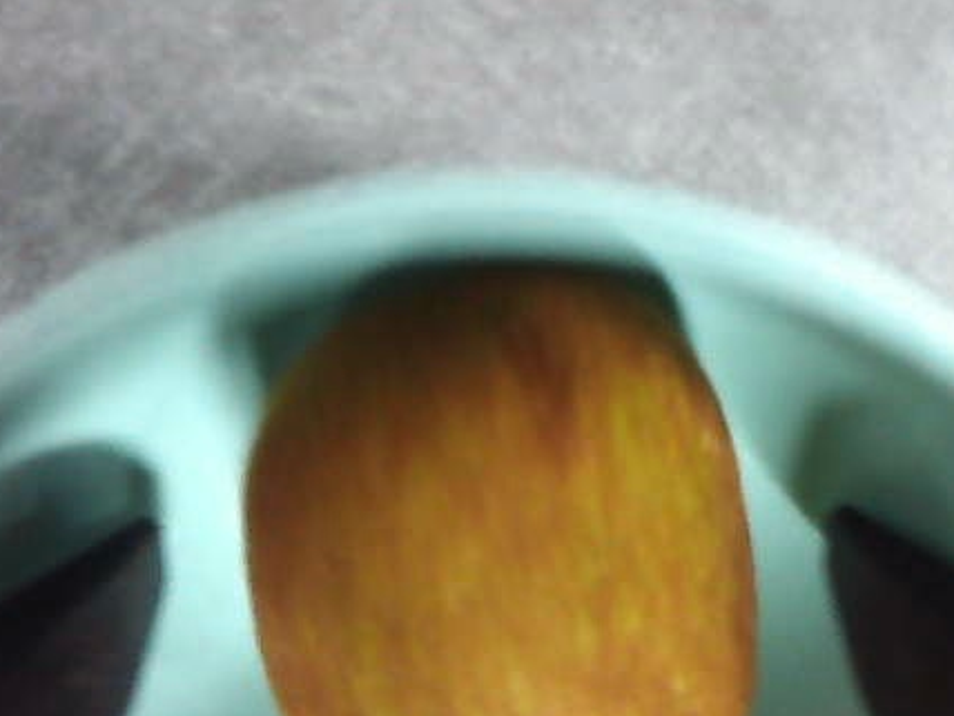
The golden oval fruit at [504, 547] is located 0.034 m from the end effector's fingertips.
